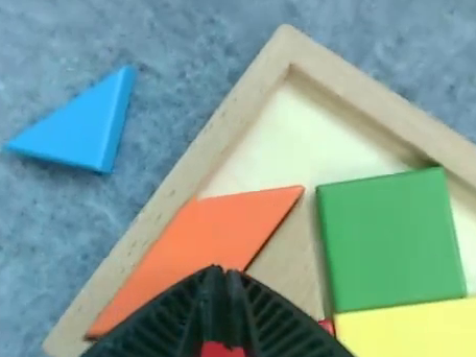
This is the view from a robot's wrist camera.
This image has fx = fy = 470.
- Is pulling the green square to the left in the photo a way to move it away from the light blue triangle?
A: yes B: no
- B
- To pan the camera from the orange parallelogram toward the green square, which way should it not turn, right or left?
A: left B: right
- A
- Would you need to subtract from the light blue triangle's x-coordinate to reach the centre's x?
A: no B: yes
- A
